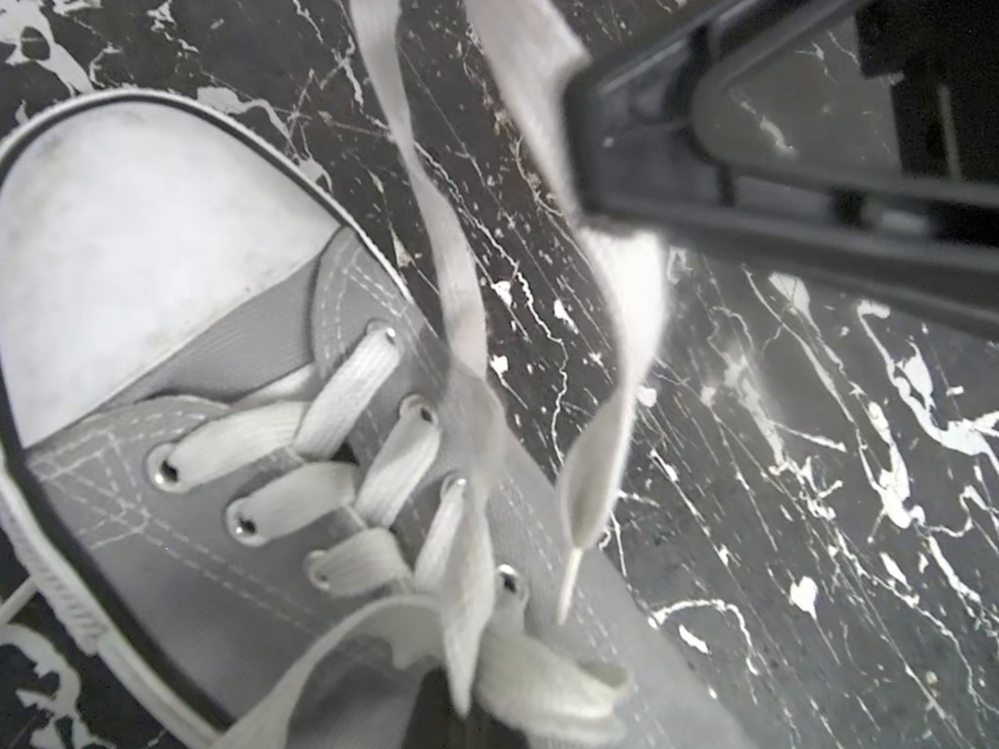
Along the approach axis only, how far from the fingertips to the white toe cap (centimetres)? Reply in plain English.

5.1 cm ahead.

